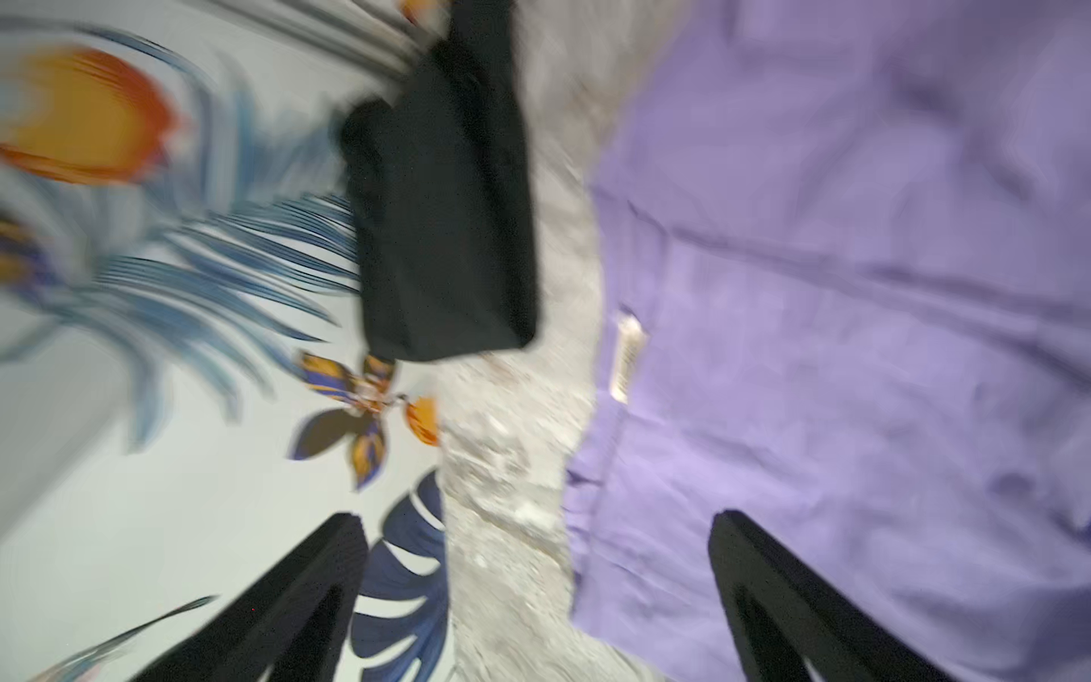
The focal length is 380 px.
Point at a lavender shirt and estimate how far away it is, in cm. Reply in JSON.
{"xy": [842, 188], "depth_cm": 15.4}
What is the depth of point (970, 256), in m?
0.13
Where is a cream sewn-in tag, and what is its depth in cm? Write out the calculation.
Location: (631, 332)
Edge pixels: (622, 403), (634, 316)
Size in pixels = √((634 - 622)² + (403 - 316)²) = 88 px
Actual size ≈ 4.8 cm
Distance = focal length · actual size / size in pixels = 380 · 4.8 / 88 = 20.7 cm
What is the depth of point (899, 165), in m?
0.14
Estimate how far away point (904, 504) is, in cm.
14.9
